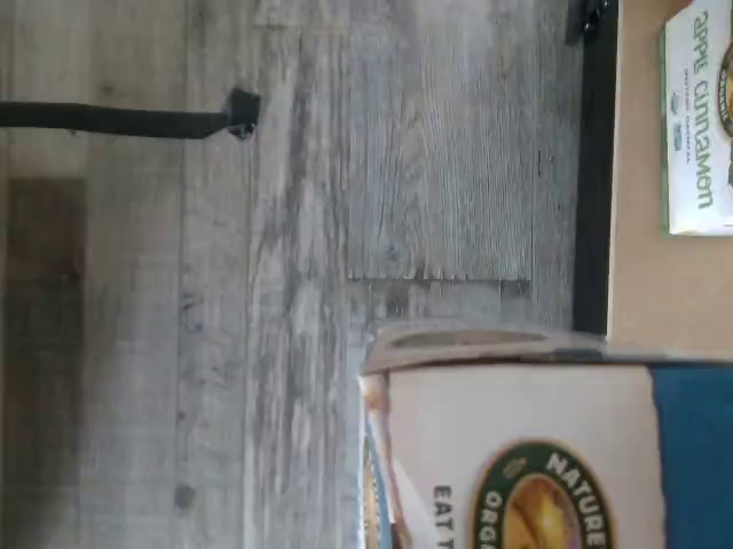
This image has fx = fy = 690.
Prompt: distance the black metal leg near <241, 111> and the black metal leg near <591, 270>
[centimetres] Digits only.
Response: 26.6

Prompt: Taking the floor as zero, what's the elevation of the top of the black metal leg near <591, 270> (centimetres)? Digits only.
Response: 6.6

